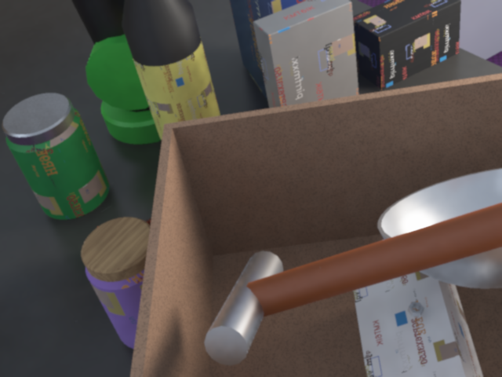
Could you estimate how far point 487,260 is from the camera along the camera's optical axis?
405 millimetres

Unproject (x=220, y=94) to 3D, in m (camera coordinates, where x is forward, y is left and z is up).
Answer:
(0.893, 0.042, 0.126)

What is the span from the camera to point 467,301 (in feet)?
1.922

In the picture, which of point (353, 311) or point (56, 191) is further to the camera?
point (56, 191)

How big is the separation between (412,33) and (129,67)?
345 millimetres

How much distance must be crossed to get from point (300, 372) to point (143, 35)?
0.357m

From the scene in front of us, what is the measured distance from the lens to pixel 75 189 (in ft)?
2.394

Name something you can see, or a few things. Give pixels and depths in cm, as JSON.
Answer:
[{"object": "jar", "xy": [56, 155], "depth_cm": 69.5}, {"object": "hammer", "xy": [342, 276], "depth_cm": 41.0}]

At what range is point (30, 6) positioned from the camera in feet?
3.946

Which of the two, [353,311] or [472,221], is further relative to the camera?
[353,311]

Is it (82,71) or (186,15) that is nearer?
(186,15)

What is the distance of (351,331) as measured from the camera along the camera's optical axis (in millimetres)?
584

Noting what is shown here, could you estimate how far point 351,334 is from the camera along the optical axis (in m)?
0.582

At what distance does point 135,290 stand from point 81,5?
35.9 centimetres

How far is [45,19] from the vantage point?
3.785ft

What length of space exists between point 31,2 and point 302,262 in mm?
832

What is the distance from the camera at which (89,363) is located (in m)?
0.612

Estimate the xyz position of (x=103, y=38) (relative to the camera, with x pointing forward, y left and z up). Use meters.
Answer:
(0.765, 0.170, 0.173)
